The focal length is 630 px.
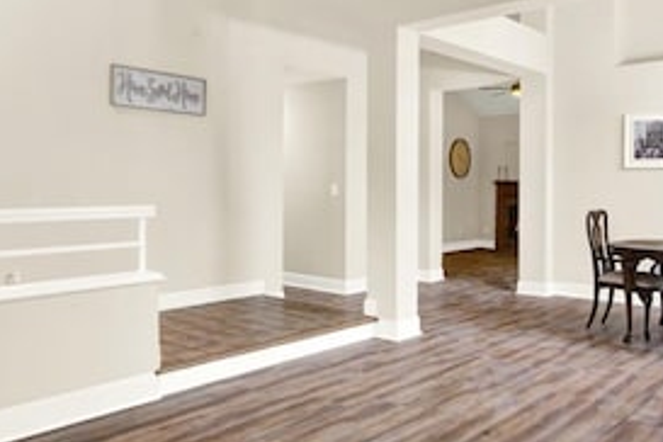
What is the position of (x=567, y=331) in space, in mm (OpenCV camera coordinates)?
(2001, 934, 5703)

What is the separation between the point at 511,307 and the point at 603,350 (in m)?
1.66

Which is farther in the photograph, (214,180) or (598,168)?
(598,168)

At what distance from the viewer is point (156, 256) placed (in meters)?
5.27

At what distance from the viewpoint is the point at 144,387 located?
3606 mm

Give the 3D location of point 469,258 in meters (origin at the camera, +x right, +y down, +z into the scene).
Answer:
(2.24, 0.59, 10.79)

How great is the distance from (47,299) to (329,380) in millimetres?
1832

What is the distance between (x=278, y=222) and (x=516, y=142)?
7.48 metres

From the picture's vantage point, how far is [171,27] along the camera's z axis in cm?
528

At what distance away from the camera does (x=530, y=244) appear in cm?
762

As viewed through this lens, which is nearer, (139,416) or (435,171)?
(139,416)

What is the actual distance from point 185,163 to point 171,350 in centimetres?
192

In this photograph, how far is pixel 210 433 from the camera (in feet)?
10.6

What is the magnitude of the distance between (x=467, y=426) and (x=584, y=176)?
4.80 m

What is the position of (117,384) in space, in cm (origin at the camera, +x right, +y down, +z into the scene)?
(-121, 90, 348)

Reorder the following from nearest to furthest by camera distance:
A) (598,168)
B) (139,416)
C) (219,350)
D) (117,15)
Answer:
(139,416), (219,350), (117,15), (598,168)

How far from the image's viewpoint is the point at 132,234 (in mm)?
4984

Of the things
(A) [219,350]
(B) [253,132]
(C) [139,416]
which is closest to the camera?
(C) [139,416]

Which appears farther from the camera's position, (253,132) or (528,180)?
(528,180)

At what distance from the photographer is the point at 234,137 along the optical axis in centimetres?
584

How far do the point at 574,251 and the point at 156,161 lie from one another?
15.9 ft

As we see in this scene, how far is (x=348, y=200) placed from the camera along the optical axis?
6.70 meters

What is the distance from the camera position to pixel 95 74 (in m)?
4.76
